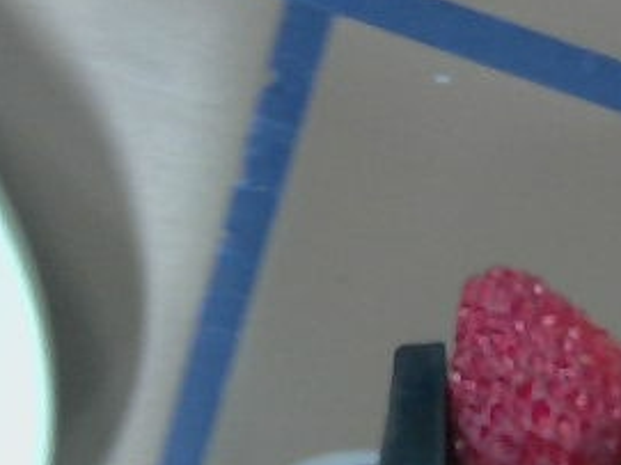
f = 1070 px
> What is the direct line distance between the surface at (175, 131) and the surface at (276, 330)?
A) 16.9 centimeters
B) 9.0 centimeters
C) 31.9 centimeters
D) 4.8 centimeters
D)
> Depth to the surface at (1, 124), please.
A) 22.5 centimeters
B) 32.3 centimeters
A)
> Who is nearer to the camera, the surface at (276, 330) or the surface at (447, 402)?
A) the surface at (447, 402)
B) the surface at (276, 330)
A)
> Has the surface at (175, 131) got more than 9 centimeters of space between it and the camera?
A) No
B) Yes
B)
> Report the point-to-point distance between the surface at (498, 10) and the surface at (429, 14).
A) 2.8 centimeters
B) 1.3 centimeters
B)
